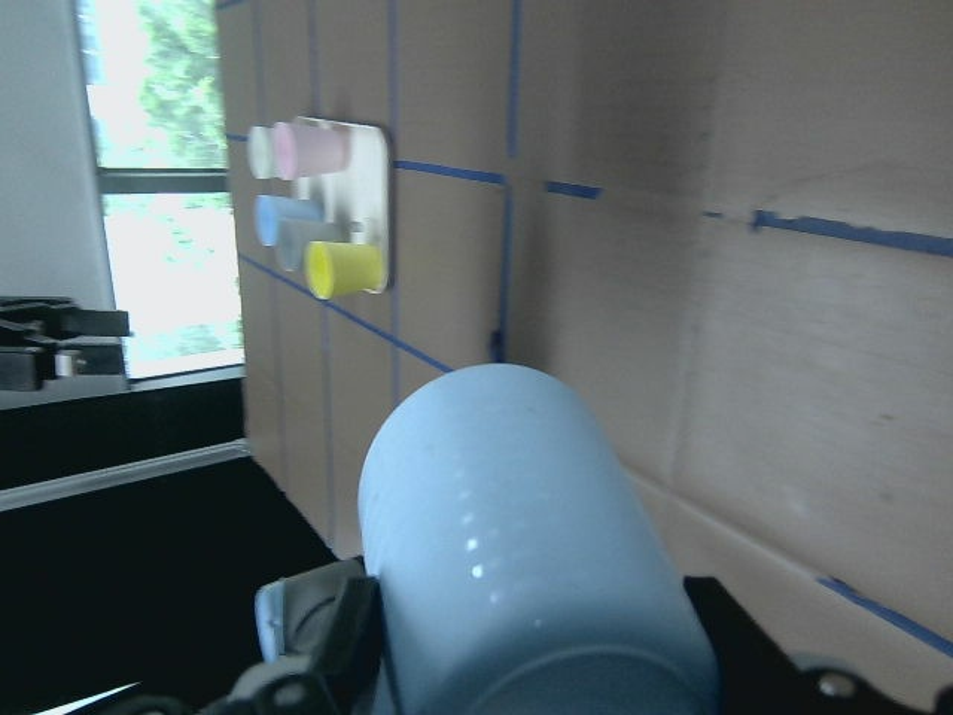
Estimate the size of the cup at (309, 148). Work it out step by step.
Real span: about 9.7 cm
Endpoints: (273, 152), (347, 144)
Apparent span = sqrt((347 - 273)^2 + (152 - 144)^2) = 74 px
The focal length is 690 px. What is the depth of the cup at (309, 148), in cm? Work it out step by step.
Depth = focal length * real span / apparent span = 690 * 9.7 / 74 = 90.4 cm
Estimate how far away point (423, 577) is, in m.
0.12
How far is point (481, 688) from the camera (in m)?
0.10
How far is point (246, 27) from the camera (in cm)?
124.3
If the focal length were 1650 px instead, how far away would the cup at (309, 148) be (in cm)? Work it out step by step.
Depth = focal length * real span / apparent span = 1650 * 9.7 / 74 = 216.3 cm
